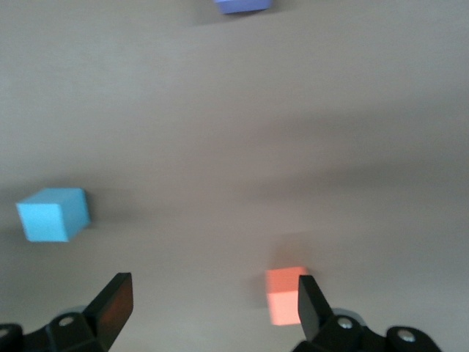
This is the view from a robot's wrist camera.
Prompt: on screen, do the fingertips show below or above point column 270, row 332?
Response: Above

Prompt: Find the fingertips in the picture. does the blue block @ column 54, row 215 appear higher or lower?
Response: Higher

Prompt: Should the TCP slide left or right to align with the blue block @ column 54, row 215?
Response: Left

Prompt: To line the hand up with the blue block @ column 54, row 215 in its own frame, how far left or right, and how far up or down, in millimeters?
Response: Left: 244mm, then down: 22mm

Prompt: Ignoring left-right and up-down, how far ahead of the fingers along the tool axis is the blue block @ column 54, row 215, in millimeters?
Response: 235mm

